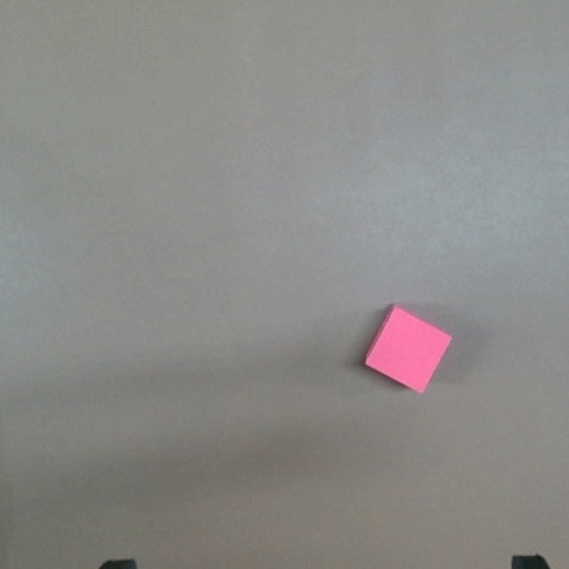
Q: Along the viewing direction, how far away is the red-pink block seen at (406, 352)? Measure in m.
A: 0.582 meters, roughly.
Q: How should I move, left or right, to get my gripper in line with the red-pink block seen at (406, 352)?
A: The answer is right.
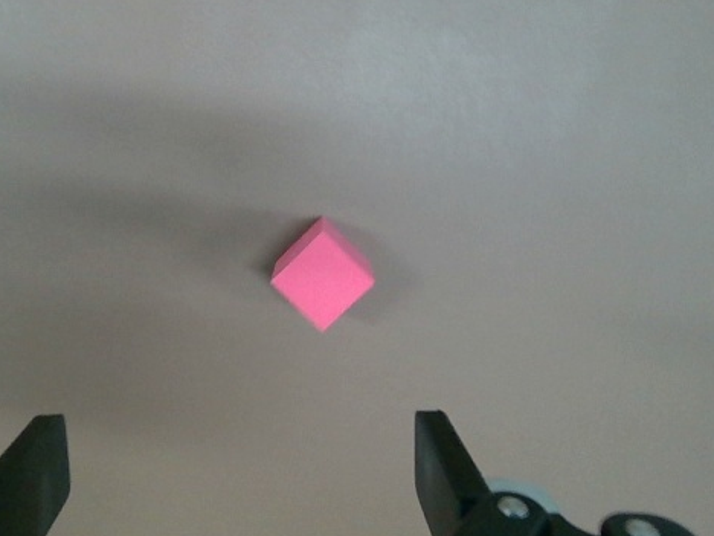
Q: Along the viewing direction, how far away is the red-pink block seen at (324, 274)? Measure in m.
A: 0.471 meters, roughly.
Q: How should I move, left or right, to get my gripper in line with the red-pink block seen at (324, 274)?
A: The answer is right.
